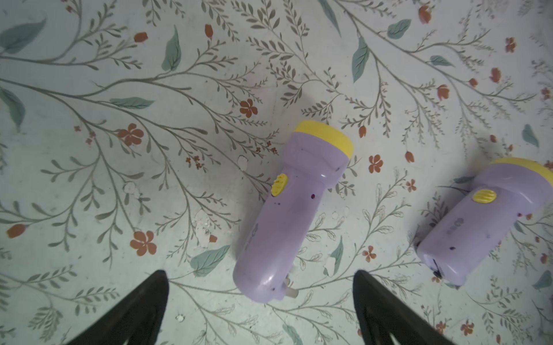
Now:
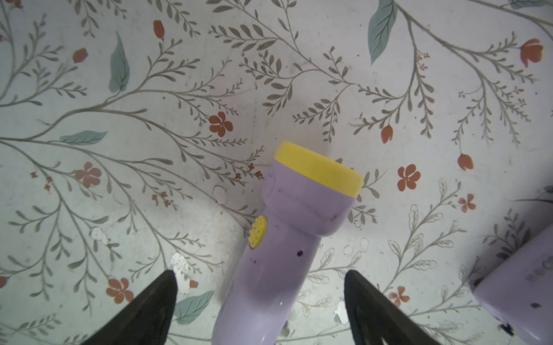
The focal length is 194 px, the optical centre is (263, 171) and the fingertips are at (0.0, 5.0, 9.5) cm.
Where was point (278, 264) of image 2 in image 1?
[296, 205]
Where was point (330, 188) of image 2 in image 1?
[337, 148]
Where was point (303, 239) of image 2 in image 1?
[315, 185]
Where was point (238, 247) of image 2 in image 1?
[253, 207]
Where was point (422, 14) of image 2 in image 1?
[383, 58]
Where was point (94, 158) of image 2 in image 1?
[138, 121]
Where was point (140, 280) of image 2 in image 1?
[164, 233]
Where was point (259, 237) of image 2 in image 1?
[282, 186]
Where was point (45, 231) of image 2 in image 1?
[78, 182]
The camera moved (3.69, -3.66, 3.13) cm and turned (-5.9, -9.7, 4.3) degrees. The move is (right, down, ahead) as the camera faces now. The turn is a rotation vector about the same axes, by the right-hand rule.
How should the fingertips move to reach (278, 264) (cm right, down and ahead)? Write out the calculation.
Same point in image 1: (296, 205)
Lens distortion: small
Corrected for the turn = (296, 205) rotated by (5.9, 9.7, -4.3) degrees = (332, 182)
Shift in y = 182 − 264 = -82 px
Pixels from centre = 182 − 171 = 11 px
Depth = (focal length × move down − pixels from centre × move ahead) / shift = (194 × (-3.66) − 11 × 3.13) / (-82) = (-710.04 − 34.43) / (-82) = -744.47 / (-82) = 9.1 cm
Right of the camera ≈ 0.7 cm
Down from the camera ≈ 4.1 cm
Offset = (right, down, depth) − fingertips = (0.7, 4.1, 9.1) − (0.0, 5.0, 9.5) = (0.7, -0.9, -0.4) cm
Between the fingers? maybe
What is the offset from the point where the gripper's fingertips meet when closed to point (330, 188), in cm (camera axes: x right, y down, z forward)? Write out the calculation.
Same point in image 1: (337, 148)
Lens distortion: small
Corrected for the turn = (337, 148) rotated by (5.9, 9.7, -4.3) degrees = (377, 117)
Shift in y = 117 − 188 = -71 px
Pixels from centre = 117 − 171 = -54 px
Depth = (focal length × move down − pixels from centre × move ahead) / shift = (194 × (-3.66) − (-54) × 3.13) / (-71) = (-710.04 − (-169.02)) / (-71) = -541.02 / (-71) = 7.6 cm
Right of the camera = (x − centre x) × depth / focal length = (330 − 263) × 7.6 / 194 = 2.6 cm
Down from the camera = (y − centre y) × depth / focal length = (188 − 171) × 7.6 / 194 = 0.7 cm
Offset = (right, down, depth) − fingertips = (2.6, 0.7, 7.6) − (0.0, 5.0, 9.5) = (2.6, -4.3, -1.9) cm
Between the fingers? no
